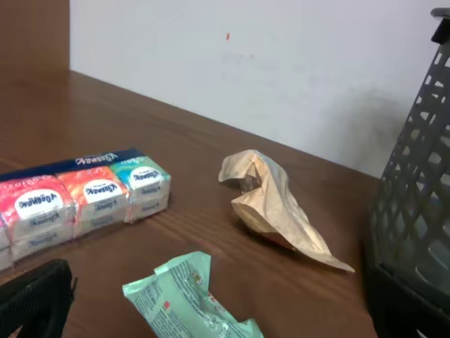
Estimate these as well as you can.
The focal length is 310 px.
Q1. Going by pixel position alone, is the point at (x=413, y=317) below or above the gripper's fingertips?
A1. below

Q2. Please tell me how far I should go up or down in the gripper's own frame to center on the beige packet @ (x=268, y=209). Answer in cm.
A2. 11.9 cm down

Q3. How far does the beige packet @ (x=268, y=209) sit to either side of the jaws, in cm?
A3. 5.5 cm right

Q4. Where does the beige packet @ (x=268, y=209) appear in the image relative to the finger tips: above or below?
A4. above

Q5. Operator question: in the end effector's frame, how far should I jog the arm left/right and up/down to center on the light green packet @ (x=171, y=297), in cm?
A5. 3.7 cm left / 12.0 cm down

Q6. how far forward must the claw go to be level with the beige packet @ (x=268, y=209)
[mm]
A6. approx. 217 mm

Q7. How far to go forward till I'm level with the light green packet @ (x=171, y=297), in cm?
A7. approx. 9.7 cm

